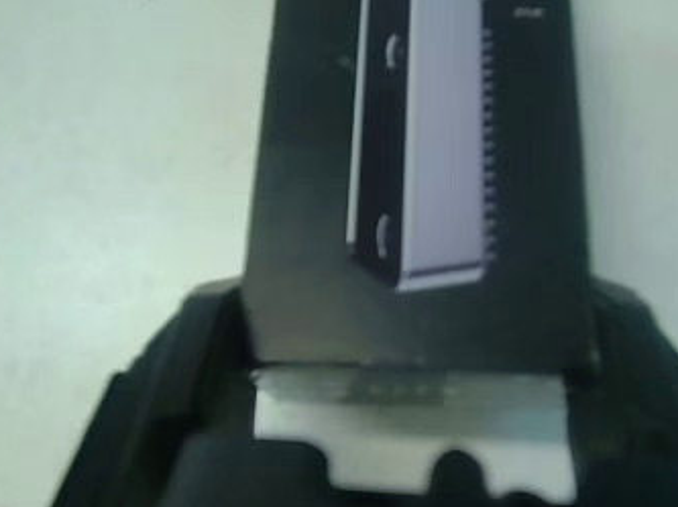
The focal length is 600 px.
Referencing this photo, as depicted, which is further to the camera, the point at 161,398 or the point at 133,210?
the point at 133,210

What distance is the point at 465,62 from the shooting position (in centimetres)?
11.0

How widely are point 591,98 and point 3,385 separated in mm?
142

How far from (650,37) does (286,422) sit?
0.121 meters

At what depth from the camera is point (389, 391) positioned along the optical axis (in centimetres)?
9.8

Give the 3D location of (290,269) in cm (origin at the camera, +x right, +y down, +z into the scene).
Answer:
(-0.8, 0.3, 9.8)

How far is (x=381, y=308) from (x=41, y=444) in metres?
0.081

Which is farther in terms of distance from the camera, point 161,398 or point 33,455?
point 33,455

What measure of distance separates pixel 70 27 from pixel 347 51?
77mm

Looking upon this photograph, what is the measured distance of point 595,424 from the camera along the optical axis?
0.078 meters

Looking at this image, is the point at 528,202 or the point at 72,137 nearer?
the point at 528,202

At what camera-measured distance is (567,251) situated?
3.65 inches

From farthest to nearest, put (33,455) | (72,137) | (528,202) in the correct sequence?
(72,137) > (33,455) > (528,202)

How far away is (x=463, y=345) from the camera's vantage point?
89mm

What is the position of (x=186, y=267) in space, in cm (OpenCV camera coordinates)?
(-3.2, 0.3, 13.4)

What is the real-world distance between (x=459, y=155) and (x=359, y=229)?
0.84 inches

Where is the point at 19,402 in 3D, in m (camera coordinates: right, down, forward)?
(-0.066, 0.031, 0.129)

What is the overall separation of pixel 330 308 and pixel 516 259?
1.19 inches

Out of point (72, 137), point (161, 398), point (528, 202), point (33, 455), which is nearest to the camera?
point (161, 398)

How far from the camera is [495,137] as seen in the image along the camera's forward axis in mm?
103

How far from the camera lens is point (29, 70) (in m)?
0.153

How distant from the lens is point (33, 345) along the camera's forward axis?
0.133 metres

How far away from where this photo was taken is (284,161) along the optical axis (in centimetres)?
10.7
